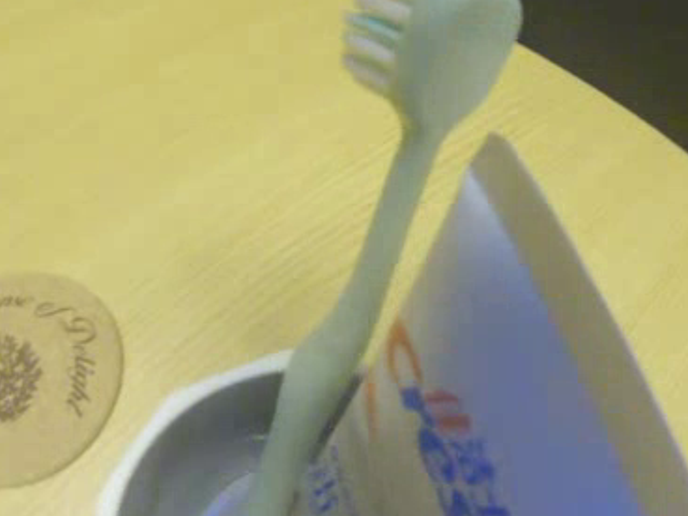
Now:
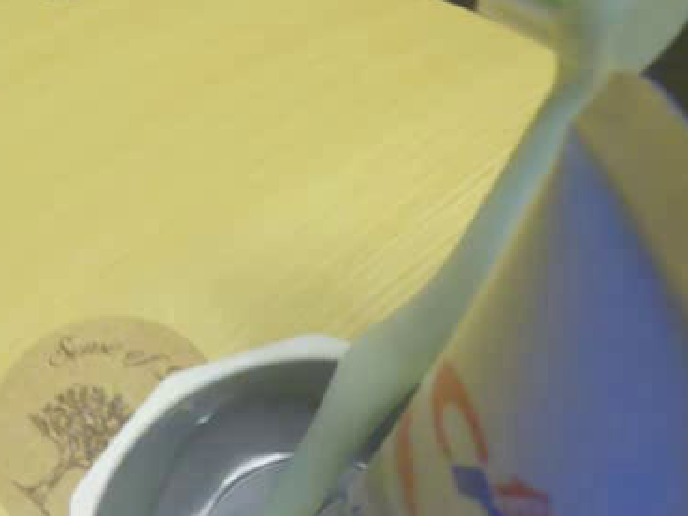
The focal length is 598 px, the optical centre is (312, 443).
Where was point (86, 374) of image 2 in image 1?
[1, 324]
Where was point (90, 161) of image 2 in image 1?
[31, 133]
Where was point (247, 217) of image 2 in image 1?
[165, 183]
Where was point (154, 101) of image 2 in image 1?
[96, 78]
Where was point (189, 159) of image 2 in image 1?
[120, 130]
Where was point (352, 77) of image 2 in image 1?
[285, 55]
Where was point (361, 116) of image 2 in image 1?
[287, 91]
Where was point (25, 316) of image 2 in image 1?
out of view
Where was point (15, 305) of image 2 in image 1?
out of view
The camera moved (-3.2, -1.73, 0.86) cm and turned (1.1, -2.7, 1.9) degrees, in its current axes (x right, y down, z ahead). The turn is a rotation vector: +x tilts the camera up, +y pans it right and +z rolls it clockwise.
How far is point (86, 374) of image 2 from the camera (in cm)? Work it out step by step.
In image 1: (1, 324)
Lens distortion: too large to triangulate
Depth ≈ 22.2 cm
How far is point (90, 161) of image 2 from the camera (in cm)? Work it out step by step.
In image 1: (31, 133)
Lens distortion: too large to triangulate
Depth ≈ 25.3 cm
